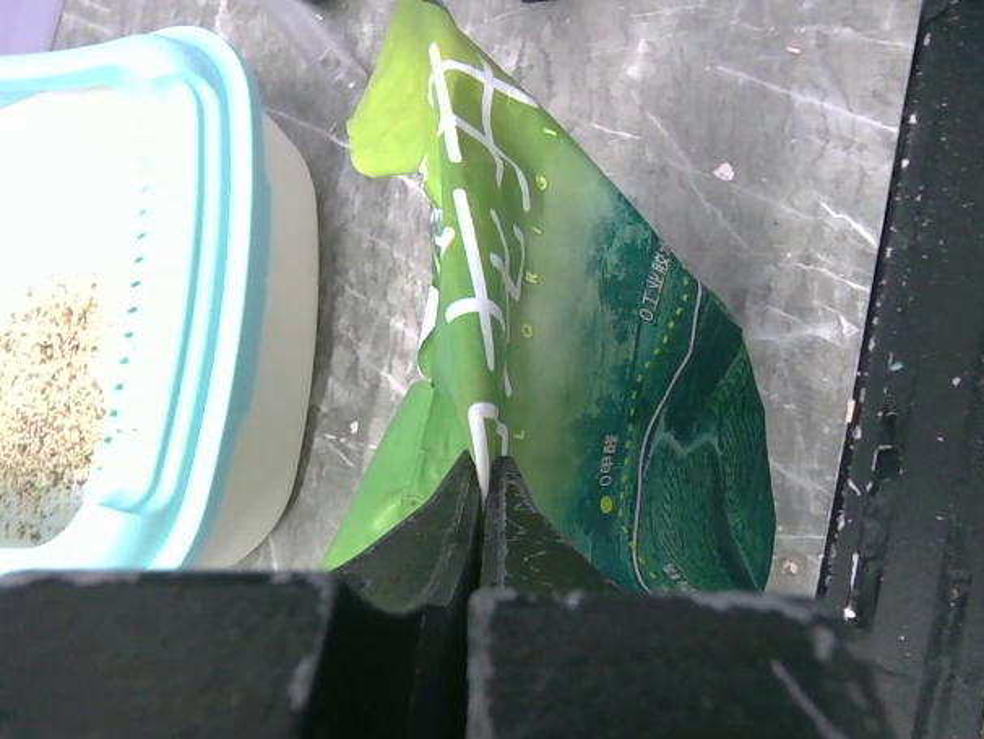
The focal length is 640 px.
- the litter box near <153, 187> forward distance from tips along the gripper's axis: 20.5 cm
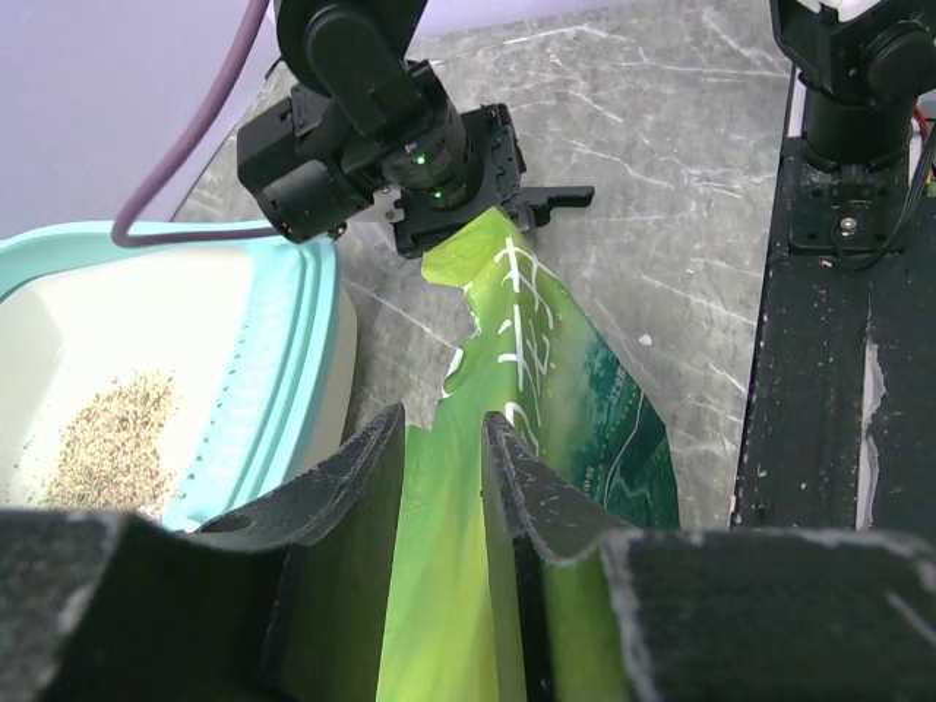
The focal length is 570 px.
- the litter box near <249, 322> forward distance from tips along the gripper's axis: 21.6 cm
